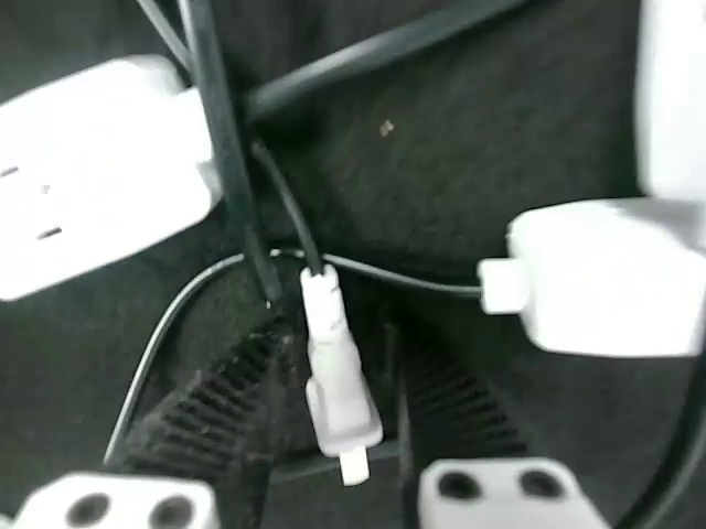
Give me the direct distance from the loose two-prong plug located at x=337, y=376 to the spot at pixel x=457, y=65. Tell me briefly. approx 0.069 m
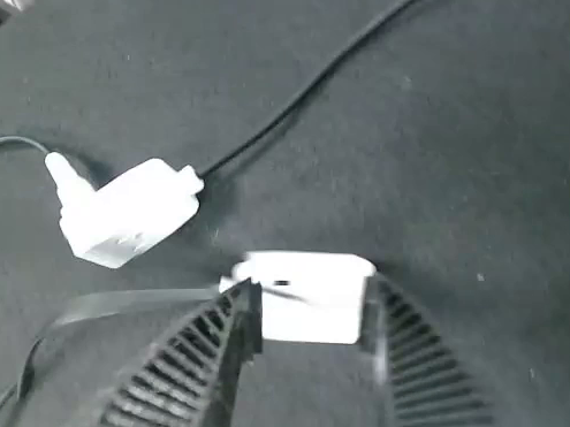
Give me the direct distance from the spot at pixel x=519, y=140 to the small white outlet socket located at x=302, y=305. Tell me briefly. approx 0.096 m
